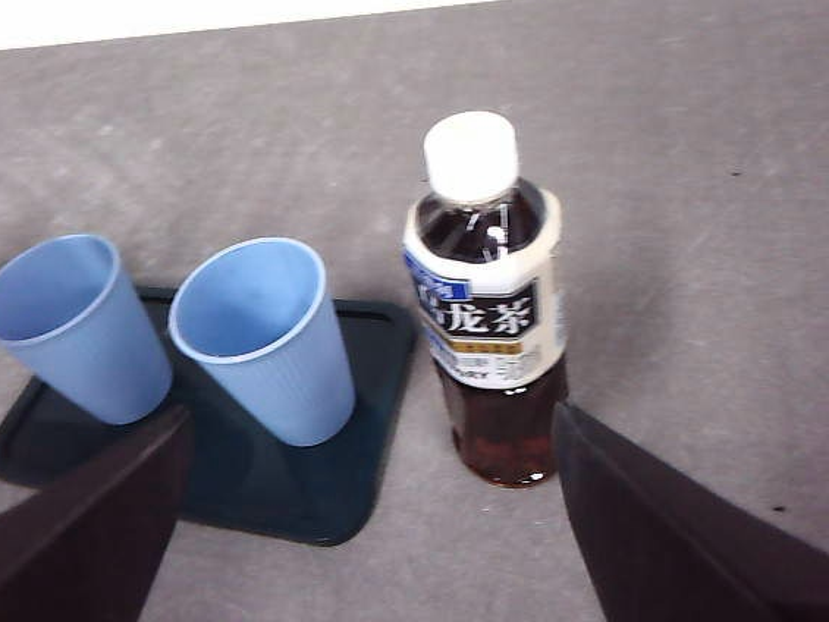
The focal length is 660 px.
If I'm looking through this camera, how far away is the tray located at (332, 498), in inches? Roughly is fine. Around 14 in
Need to know how long the cups located at (82, 330) is before moving on. Measure in inches. Roughly is fine. Around 5 in
What's the actual width across the cups located at (82, 330), in inches? Roughly is fine. Around 3 in
